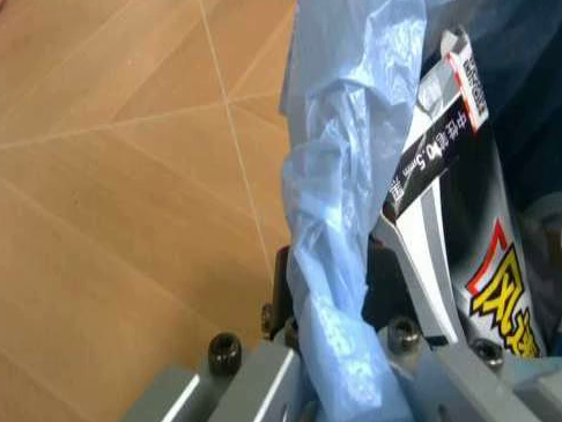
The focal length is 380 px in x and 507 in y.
point (102, 154) behind point (37, 394) (depth):
171 mm.
point (196, 281) camera depth:
535 mm.
depth at point (14, 246):
539 mm.
est. distance point (196, 281) to point (14, 246):
253 mm.
